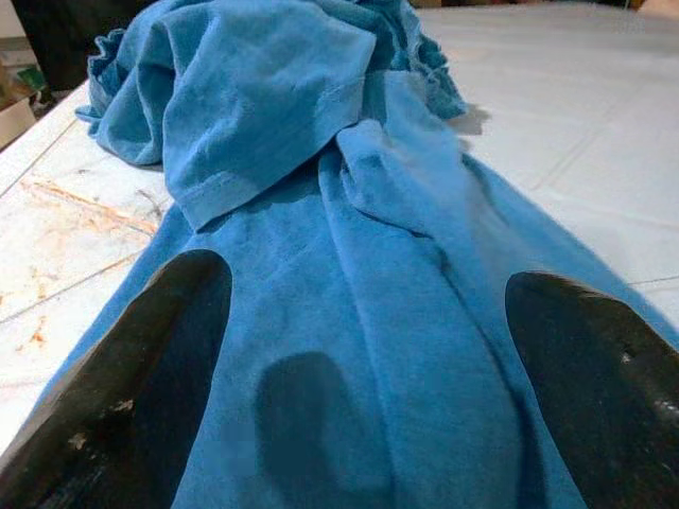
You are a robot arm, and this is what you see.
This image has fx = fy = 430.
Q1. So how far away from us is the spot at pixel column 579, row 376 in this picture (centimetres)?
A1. 7.5 centimetres

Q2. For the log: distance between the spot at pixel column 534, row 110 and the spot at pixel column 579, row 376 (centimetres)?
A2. 30.3 centimetres

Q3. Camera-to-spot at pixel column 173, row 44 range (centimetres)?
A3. 20.2 centimetres

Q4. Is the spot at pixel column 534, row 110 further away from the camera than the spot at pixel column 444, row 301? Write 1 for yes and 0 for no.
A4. 1

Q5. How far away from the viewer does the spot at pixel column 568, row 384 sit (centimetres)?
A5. 7.9 centimetres

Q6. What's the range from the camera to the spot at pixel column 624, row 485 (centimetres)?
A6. 6.6 centimetres

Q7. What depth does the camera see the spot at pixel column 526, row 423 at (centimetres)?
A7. 10.1 centimetres

